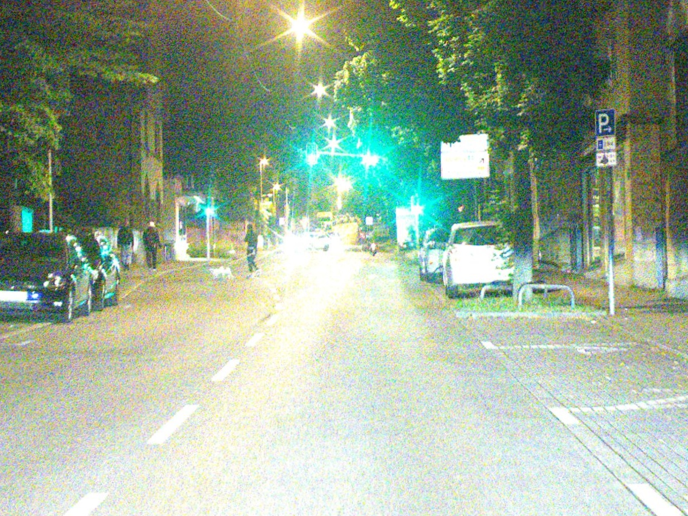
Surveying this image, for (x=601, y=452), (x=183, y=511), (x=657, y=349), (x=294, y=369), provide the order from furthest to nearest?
(x=657, y=349)
(x=294, y=369)
(x=601, y=452)
(x=183, y=511)

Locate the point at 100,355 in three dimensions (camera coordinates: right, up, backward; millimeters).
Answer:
(-2795, -1111, -23059)

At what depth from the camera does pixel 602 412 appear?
16025mm

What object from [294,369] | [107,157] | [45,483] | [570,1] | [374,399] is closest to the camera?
[45,483]

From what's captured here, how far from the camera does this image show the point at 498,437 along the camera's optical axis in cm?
1422

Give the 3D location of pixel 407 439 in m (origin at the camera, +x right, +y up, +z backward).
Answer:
(0.45, -1.28, -14.27)

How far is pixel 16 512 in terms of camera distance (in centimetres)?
1061

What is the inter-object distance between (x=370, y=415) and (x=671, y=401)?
278 cm

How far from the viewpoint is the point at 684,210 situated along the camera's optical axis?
37.2 m

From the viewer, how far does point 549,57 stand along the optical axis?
32.6m

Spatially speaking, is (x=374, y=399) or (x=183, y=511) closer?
(x=183, y=511)

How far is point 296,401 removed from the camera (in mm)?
17131

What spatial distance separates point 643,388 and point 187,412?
175 inches

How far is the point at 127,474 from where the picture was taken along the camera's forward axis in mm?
12148

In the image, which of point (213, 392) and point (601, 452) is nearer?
point (601, 452)

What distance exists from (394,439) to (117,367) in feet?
24.3

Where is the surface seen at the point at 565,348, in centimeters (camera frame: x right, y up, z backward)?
(264, -107, -2383)

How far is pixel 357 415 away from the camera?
1589cm

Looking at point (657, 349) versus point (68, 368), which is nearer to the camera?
point (68, 368)

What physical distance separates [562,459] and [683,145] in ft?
82.5

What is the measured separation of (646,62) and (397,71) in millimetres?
19113

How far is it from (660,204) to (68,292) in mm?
15014

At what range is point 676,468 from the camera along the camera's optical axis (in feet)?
41.2
